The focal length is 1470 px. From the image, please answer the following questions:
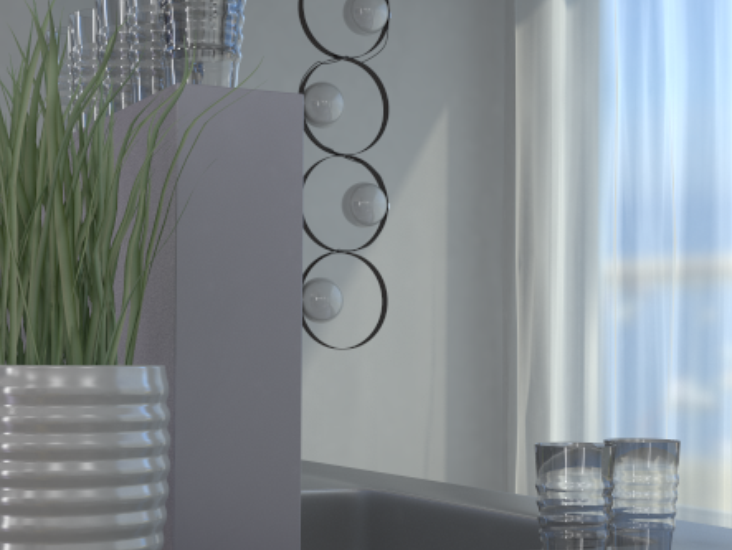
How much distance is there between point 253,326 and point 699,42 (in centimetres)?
424

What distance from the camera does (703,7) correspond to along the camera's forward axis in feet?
16.6

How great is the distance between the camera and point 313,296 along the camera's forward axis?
5.02 m

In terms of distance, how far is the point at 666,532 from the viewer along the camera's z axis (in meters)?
1.37

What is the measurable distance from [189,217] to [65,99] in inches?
16.2

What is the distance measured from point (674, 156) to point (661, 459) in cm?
387

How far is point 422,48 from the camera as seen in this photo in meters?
6.09

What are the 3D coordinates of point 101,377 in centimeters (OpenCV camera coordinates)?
(-16, 6, 88)

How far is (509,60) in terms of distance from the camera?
614 cm

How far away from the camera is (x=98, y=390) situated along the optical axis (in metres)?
0.87

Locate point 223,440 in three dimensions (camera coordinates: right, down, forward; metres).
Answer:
(-0.10, 0.12, 1.05)

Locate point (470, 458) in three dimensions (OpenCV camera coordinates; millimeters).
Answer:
(433, 766, 6105)

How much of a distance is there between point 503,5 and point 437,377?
1.60 metres

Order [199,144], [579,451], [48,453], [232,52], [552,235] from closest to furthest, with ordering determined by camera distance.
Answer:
1. [48,453]
2. [199,144]
3. [232,52]
4. [579,451]
5. [552,235]

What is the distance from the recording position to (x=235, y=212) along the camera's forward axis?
1058 mm

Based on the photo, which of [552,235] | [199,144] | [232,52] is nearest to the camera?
[199,144]

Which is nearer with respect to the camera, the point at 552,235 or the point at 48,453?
the point at 48,453

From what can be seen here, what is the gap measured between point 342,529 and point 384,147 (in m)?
3.89

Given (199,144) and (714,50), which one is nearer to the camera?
(199,144)

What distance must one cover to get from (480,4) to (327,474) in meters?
4.12

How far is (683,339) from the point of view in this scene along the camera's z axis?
5011 mm

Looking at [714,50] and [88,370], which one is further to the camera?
[714,50]

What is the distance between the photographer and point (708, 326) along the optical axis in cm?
497
